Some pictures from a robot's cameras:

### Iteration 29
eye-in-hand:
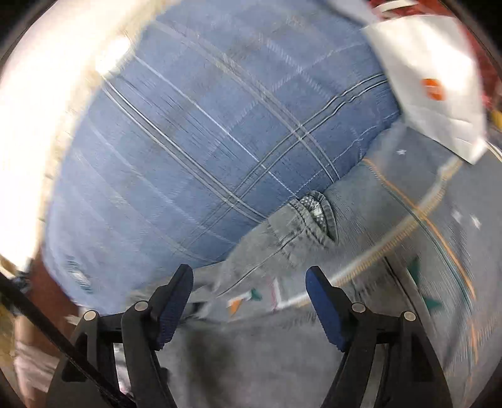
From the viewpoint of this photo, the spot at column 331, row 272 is 8.8 inches away.
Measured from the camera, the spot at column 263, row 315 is 10.4 inches away.
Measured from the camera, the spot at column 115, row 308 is 19.1 inches away.

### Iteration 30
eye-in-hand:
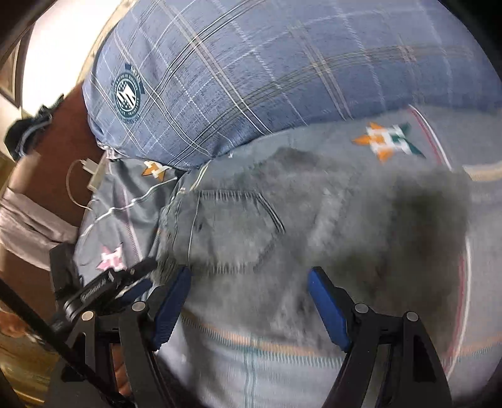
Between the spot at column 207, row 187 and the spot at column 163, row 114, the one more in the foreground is the spot at column 207, row 187.
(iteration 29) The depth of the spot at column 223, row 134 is 11.0 inches.
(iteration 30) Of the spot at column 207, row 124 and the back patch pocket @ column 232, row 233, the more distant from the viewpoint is the spot at column 207, row 124.
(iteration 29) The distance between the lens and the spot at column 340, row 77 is 9.2 inches.
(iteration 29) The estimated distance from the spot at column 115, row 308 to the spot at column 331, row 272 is 25.9 inches.
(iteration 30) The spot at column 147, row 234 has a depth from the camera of 16.6 inches.
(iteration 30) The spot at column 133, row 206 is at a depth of 17.2 inches.
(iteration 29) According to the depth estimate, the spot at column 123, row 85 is 8.9 inches from the camera.
